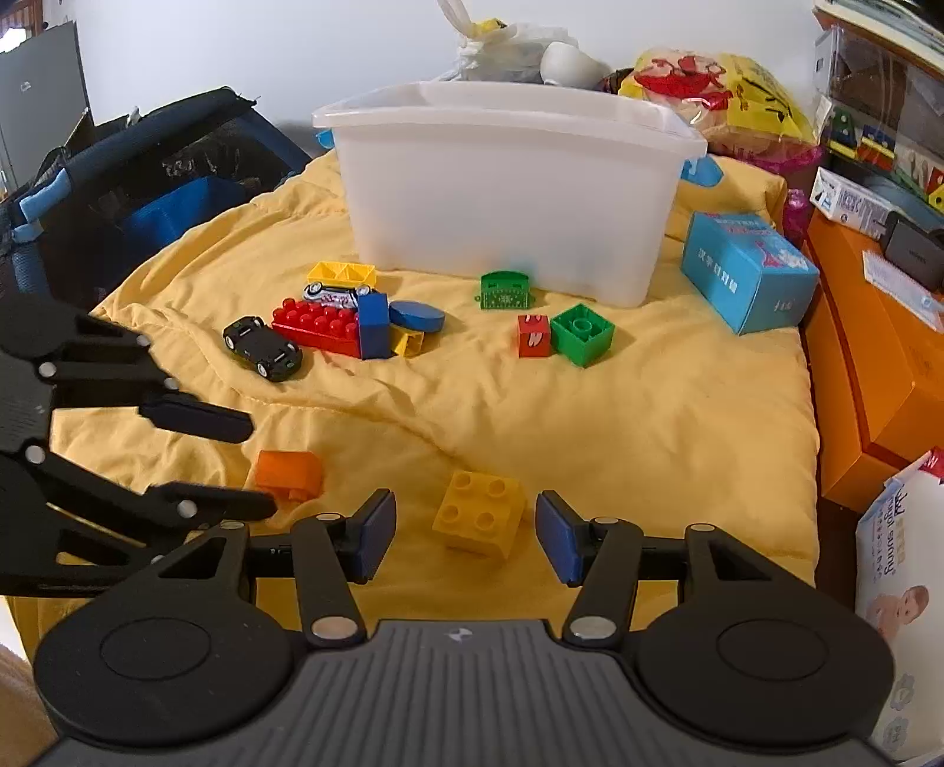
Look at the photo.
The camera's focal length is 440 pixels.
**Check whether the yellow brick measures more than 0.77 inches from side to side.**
yes

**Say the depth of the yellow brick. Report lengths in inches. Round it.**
7 inches

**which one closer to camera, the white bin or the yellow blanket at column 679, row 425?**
the yellow blanket

